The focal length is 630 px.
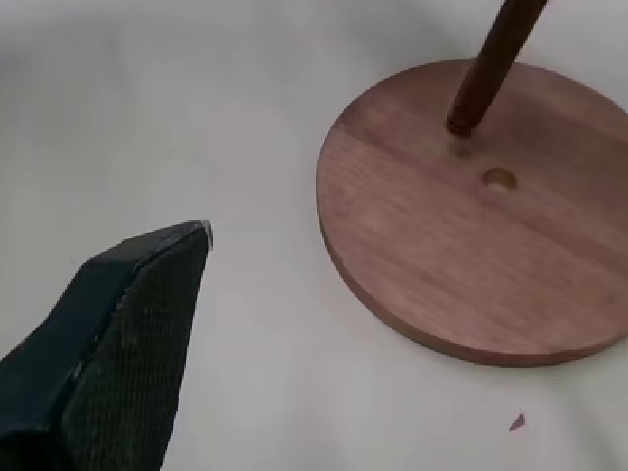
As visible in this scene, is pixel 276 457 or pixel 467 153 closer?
pixel 276 457

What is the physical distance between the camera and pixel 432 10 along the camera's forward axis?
30.5 centimetres

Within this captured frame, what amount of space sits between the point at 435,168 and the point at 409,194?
0.016m

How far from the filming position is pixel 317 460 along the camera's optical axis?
0.188m

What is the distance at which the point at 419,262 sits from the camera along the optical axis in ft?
0.706

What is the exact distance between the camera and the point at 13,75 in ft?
0.933

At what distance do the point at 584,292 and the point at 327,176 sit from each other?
0.100 metres

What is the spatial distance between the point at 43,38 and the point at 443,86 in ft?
0.622

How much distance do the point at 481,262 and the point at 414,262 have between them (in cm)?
2.3

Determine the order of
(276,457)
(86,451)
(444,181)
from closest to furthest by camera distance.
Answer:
(86,451) → (276,457) → (444,181)

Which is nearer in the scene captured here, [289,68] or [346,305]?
[346,305]

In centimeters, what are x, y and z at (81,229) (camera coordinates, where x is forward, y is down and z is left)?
(23.7, -0.3, 8.5)

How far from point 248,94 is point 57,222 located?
9.4 centimetres

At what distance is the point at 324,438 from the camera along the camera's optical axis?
0.192m

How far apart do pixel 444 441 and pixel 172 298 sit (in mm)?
129

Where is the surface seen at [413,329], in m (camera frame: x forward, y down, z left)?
(0.205, 0.030, -0.032)

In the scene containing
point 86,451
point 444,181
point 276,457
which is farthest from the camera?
point 444,181

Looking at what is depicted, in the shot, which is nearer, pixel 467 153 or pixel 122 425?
pixel 122 425

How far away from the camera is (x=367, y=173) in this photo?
23.6cm

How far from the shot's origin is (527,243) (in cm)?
21.8

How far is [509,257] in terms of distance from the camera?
215mm

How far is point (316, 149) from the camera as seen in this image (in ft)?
0.838

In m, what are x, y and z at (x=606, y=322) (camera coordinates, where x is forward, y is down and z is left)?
(0.201, 0.029, -0.096)
